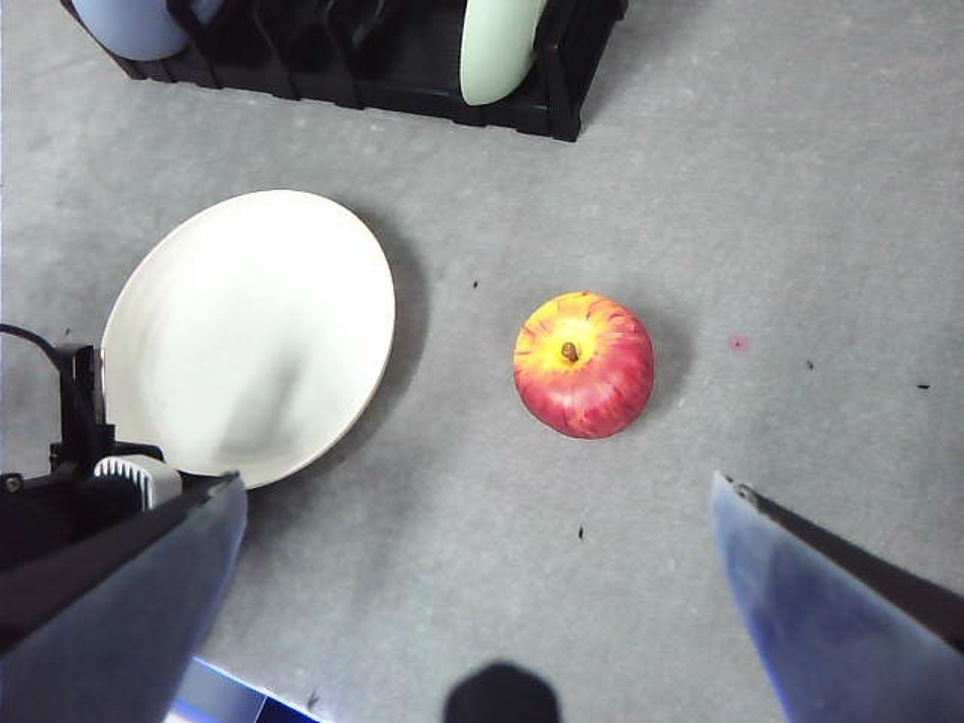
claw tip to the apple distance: 203 millimeters.
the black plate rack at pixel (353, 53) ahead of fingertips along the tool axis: 412 millimeters.
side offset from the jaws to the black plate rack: Left by 98 millimeters.
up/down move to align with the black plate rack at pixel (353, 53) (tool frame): Up by 100 millimeters.
